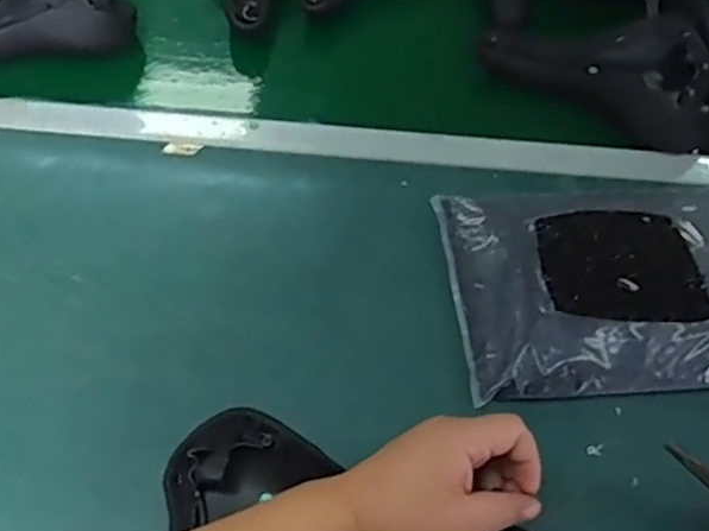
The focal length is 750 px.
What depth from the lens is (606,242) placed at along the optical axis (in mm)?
665

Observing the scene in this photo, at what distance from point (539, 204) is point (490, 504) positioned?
323 millimetres

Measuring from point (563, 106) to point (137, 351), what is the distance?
522 mm

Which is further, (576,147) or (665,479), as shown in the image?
(576,147)

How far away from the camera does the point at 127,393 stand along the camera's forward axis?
0.59 m

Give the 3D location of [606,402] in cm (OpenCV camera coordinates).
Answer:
(20.6, 11.2, 61.1)

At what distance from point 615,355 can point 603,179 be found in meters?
0.24

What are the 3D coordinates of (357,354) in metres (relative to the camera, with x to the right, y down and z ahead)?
(0.003, 0.076, 0.635)

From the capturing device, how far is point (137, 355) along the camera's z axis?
2.004 ft

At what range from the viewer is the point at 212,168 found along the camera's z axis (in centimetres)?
76.2

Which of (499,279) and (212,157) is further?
(212,157)

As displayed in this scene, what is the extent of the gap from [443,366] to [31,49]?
57.6cm

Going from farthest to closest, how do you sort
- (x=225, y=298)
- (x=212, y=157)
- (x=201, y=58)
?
(x=201, y=58) → (x=212, y=157) → (x=225, y=298)

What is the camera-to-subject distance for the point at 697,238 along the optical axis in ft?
2.20

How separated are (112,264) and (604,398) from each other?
17.28 inches

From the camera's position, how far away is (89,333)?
2.047 ft

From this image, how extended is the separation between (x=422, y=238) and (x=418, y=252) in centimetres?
1.7

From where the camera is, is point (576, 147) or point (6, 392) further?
point (576, 147)

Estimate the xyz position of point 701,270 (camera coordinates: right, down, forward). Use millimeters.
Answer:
(298, 4, 647)

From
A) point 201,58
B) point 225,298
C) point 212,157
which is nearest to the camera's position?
point 225,298

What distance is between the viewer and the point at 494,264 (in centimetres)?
66.7

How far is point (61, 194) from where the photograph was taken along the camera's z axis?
736mm

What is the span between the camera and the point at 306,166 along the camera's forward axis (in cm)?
77.3
